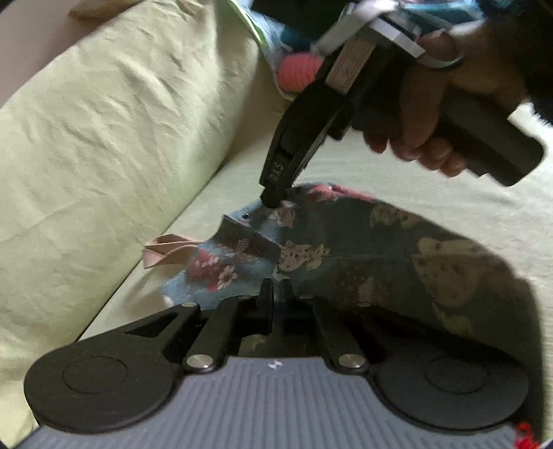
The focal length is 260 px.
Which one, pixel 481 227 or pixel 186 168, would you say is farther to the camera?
pixel 186 168

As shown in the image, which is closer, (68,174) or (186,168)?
(68,174)

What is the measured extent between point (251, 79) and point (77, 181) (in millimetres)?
415

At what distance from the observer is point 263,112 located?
1.834ft

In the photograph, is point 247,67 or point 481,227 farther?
point 247,67

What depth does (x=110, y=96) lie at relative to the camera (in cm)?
34.7

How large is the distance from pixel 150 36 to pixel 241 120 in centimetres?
28.1

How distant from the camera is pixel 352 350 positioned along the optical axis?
0.066m

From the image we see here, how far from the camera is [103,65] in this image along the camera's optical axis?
0.328 m

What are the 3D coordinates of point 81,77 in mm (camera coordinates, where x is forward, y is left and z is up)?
(308, 350, 265)

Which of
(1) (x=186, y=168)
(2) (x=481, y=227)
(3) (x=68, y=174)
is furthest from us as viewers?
(1) (x=186, y=168)

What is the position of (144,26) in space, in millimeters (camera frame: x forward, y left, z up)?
(360, 269, 406)

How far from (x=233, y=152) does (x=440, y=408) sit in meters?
0.547

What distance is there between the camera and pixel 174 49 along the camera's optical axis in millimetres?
401

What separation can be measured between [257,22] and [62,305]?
724 mm

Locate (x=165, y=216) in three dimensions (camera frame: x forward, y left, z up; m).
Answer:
(0.443, 0.203, 0.017)

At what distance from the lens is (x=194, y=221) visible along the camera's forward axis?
0.406 metres

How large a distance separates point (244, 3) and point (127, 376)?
71.5cm

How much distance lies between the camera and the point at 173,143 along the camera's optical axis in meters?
0.432

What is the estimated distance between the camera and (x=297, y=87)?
0.534m

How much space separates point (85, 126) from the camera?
328 millimetres

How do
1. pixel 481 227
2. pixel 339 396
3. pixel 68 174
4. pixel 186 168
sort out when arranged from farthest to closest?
pixel 186 168 > pixel 68 174 > pixel 481 227 > pixel 339 396

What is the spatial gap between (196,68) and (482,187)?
51.4 centimetres
